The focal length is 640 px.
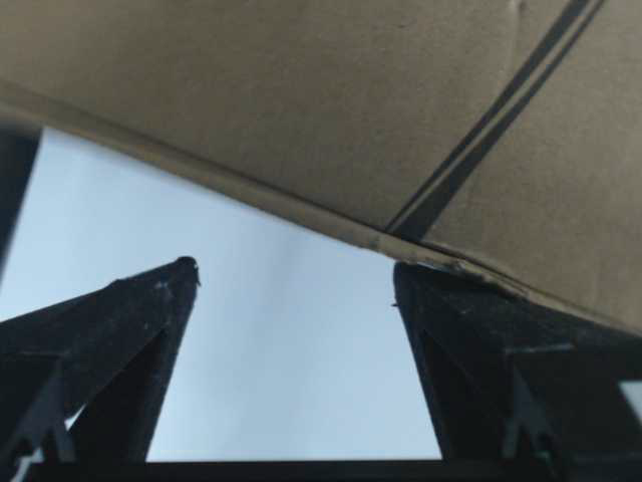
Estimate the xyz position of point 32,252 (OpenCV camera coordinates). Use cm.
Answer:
(-9.1, 0.5, 21.0)

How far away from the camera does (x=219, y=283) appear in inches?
8.33

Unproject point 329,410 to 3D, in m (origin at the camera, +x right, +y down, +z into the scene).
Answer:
(0.007, 0.058, 0.216)

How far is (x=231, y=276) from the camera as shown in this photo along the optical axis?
0.211 meters

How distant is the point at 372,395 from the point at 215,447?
0.187ft

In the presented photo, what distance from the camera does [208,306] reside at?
8.37 inches

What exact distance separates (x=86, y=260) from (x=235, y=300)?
0.051 meters

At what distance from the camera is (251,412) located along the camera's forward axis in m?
0.217

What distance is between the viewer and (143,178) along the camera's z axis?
20.6 centimetres

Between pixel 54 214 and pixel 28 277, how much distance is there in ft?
0.077

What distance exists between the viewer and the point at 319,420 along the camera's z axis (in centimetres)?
21.6

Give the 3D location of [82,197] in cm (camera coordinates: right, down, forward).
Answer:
(-7.4, -1.3, 20.7)

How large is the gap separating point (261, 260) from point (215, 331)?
0.095 feet

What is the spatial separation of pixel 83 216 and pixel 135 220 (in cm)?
1.7

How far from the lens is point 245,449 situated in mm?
219

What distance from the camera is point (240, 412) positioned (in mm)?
217

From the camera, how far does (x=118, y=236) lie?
20.9 centimetres
